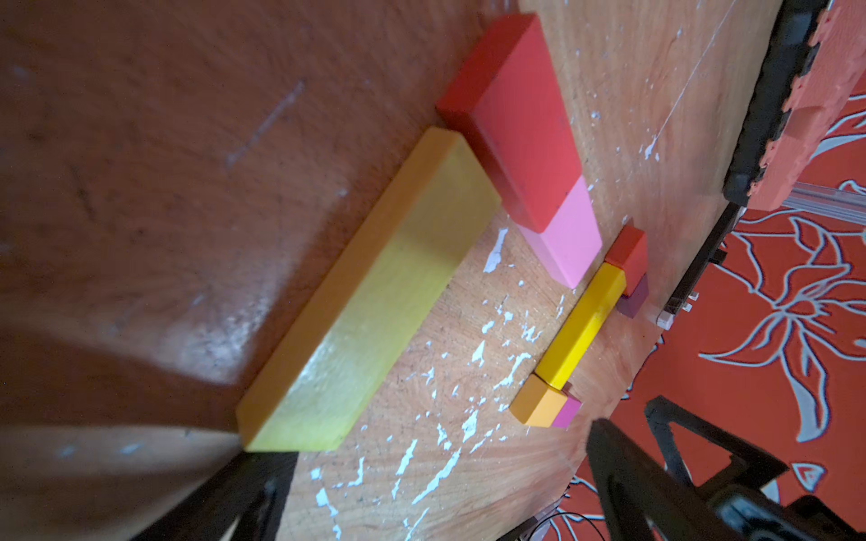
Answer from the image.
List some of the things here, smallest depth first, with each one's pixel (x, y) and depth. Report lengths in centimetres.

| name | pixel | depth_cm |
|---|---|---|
| yellow rectangular block | [317, 382] | 7.7 |
| red block | [505, 99] | 8.1 |
| pink block | [572, 240] | 13.7 |
| yellow rectangular block | [536, 403] | 20.5 |
| yellow rectangular block | [561, 359] | 20.9 |
| orange block | [628, 253] | 21.1 |
| purple block | [568, 411] | 26.8 |
| purple block | [630, 306] | 26.9 |

